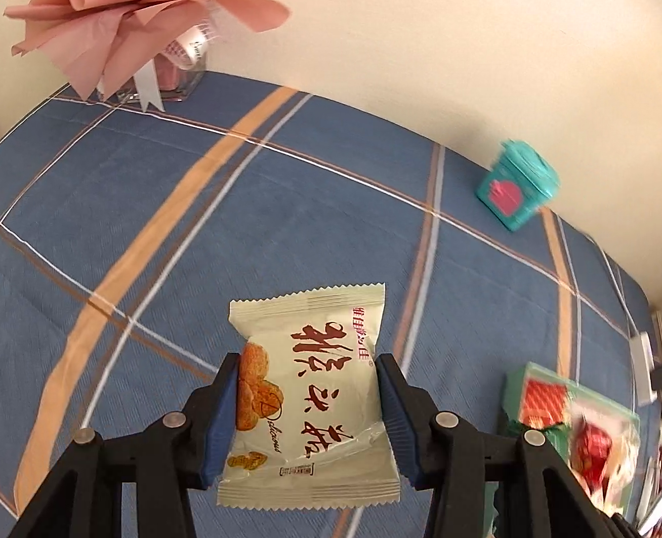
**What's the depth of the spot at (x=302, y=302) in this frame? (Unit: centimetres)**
12.3

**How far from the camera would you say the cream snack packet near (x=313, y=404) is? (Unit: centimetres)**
9.9

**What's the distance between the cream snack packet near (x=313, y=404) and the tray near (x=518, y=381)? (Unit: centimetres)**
21.3

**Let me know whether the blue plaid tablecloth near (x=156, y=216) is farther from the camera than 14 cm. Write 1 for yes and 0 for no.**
1

